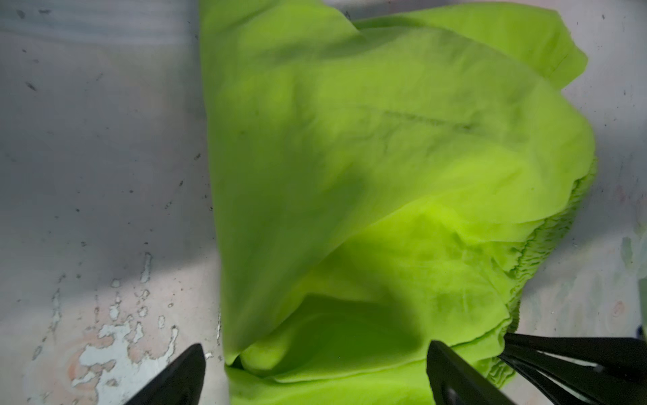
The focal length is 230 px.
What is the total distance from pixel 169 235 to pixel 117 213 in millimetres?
27

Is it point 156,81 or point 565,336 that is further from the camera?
point 565,336

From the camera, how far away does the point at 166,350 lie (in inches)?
5.49

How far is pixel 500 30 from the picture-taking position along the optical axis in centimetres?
15.3

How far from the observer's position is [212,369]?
14.9 centimetres

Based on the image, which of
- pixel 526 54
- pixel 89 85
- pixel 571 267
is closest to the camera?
pixel 89 85

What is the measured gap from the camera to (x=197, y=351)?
89mm

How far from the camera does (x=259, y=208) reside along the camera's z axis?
5.16 inches

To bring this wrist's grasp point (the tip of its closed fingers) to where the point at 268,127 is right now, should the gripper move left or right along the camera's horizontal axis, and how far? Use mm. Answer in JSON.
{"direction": "left", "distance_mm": 26}

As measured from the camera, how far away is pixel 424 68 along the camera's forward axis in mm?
126

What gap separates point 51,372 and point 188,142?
0.14m

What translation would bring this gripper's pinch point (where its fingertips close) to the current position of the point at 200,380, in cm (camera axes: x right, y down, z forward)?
(-4.4, 0.7, -0.6)

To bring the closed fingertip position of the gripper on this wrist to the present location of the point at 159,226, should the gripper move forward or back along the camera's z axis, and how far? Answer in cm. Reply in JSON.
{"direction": "forward", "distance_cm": 3.8}

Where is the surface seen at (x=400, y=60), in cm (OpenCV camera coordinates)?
(4.7, -8.2, 12.5)

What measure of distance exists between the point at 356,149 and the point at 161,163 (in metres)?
0.11

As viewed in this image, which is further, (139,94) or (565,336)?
(565,336)

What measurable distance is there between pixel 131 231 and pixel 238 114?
86mm

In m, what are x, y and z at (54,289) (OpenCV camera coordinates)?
(-0.138, 0.033, 0.120)

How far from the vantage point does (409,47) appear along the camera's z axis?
0.13 m

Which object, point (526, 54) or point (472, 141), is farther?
point (526, 54)

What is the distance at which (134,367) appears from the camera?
135 millimetres

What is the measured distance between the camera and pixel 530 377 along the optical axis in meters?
0.17

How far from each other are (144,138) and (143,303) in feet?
0.29

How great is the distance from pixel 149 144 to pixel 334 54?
112mm

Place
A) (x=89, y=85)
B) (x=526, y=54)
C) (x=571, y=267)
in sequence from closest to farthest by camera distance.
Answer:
(x=89, y=85) < (x=526, y=54) < (x=571, y=267)

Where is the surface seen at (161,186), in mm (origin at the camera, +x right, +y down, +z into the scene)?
(-88, -18, 130)

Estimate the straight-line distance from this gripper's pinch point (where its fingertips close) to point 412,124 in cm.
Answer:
11.3
